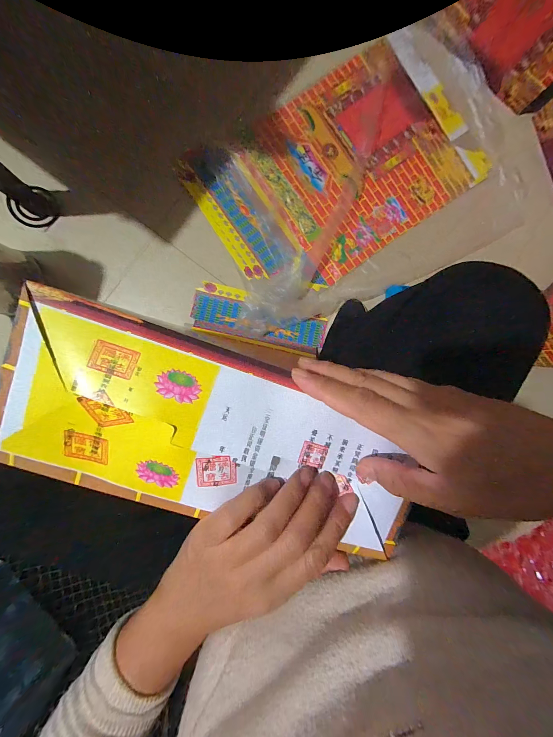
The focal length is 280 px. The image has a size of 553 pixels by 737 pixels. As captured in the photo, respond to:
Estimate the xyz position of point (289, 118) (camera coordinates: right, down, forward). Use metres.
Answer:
(0.034, -0.636, 0.706)

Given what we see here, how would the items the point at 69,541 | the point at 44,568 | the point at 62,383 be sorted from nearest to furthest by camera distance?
the point at 62,383, the point at 44,568, the point at 69,541

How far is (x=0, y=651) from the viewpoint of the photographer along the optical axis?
35.1cm

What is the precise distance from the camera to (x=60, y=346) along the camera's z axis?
18.1cm

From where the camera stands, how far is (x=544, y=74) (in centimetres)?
67.5

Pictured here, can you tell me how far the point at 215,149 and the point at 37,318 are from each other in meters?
0.707

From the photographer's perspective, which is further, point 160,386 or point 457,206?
point 457,206

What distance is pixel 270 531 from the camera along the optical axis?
0.168m

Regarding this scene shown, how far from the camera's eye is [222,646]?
214 millimetres

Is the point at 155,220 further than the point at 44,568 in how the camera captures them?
Yes

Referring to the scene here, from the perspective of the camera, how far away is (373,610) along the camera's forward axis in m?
0.193

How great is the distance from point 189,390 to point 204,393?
10 millimetres

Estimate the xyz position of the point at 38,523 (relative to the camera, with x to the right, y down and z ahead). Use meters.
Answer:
(-0.403, 0.262, 0.470)

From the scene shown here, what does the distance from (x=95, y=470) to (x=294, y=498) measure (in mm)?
139

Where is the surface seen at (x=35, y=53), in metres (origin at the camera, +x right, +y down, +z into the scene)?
(-0.461, -0.603, 0.531)

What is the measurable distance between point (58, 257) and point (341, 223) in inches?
28.36

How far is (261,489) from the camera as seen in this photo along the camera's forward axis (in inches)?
7.42

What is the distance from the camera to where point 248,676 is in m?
0.192

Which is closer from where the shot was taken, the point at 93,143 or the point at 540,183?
the point at 93,143

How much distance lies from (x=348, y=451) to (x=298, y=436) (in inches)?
1.63

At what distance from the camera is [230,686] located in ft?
0.626

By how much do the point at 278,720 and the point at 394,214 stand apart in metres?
0.901

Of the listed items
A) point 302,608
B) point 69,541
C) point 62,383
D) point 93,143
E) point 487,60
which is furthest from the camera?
point 487,60
